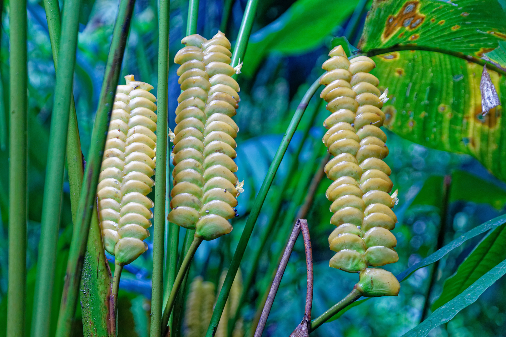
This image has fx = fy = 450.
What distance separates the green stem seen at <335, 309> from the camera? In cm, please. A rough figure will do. approx. 36 cm
